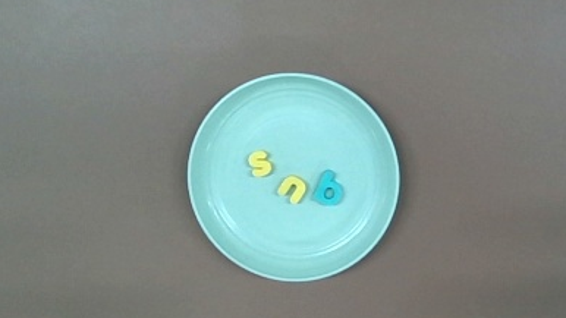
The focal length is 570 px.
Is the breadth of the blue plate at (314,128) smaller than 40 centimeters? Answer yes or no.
Yes.
